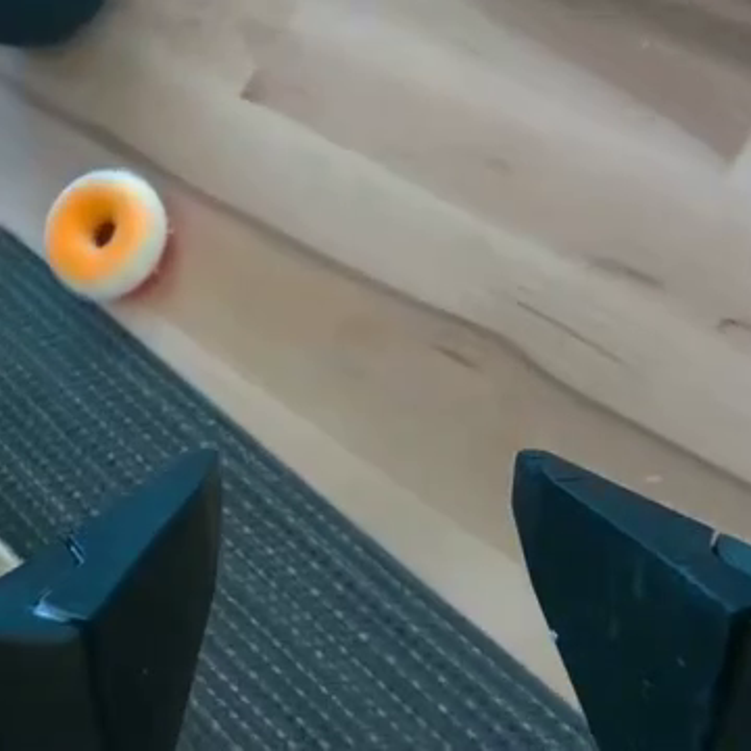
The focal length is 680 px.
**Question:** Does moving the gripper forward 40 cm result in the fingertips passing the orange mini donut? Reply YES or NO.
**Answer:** YES

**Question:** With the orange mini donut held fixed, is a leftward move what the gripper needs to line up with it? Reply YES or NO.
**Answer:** YES

